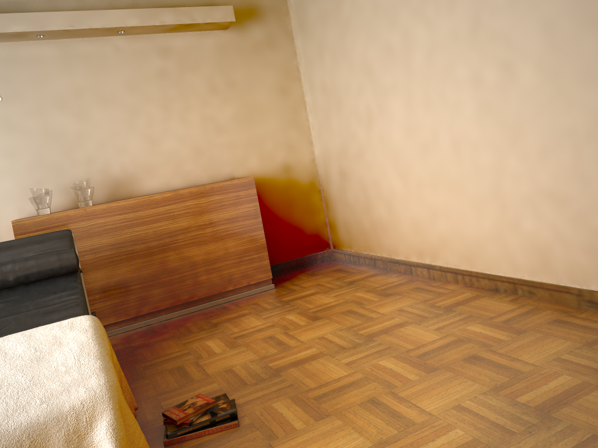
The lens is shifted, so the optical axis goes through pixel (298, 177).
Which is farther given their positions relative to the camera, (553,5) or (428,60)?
(428,60)

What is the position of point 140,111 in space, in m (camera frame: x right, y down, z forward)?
(-1.26, -0.53, 4.09)

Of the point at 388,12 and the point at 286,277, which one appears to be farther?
the point at 286,277

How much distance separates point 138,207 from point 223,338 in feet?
3.83

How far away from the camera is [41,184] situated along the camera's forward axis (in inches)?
148

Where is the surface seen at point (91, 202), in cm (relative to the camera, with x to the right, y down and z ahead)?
(-146, 17, 364)

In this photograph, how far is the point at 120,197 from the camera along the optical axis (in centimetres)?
399

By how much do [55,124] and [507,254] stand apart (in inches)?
127

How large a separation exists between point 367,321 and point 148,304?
1.62 metres

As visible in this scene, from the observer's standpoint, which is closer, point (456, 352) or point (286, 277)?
point (456, 352)

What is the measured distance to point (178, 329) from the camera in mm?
3390

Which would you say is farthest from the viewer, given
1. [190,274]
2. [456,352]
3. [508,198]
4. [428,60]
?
[190,274]

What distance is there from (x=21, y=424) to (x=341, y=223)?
328cm

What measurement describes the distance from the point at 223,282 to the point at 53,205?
137cm

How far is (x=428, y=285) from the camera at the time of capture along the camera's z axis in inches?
132

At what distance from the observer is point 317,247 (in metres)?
4.69

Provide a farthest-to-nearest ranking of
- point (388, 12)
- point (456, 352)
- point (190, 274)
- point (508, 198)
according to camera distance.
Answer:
point (190, 274) > point (388, 12) > point (508, 198) > point (456, 352)

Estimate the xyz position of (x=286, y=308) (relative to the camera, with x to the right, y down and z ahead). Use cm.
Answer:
(-8, 87, 343)

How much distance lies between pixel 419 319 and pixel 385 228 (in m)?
1.22

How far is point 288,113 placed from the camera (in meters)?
4.64

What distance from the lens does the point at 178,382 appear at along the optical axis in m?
2.48

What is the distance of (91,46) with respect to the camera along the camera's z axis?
13.0 ft

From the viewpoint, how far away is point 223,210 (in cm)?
389
